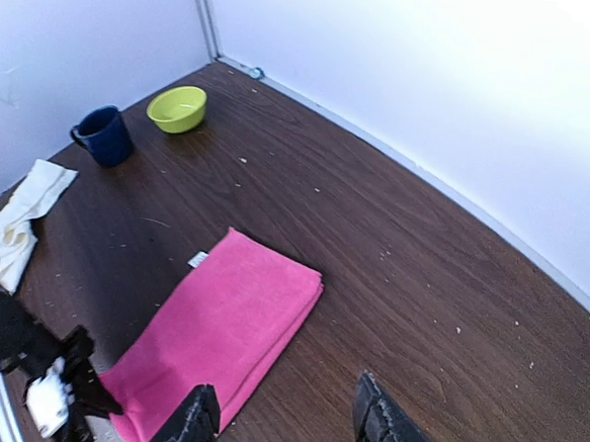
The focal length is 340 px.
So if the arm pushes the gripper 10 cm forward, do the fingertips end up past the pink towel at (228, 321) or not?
No.
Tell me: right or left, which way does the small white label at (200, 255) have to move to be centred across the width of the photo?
Right.
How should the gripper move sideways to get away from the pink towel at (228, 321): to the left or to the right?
Right.
